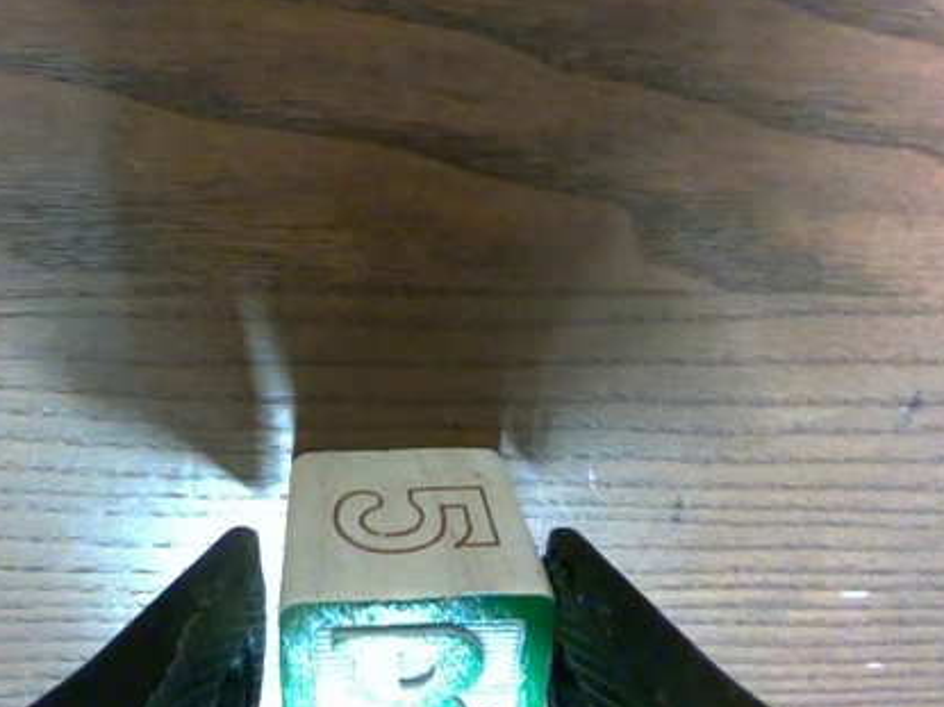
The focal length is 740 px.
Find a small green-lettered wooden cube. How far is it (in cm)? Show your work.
Location: (417, 619)
Edges: (283, 583), (547, 583)
Size in pixels = 547 - 283 = 264 px
True size ≈ 2.9 cm
Depth = focal length · true size / size in pixels = 740 · 2.9 / 264 = 8.1 cm
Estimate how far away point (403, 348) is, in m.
0.101
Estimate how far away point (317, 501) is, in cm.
9.2
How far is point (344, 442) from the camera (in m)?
0.105
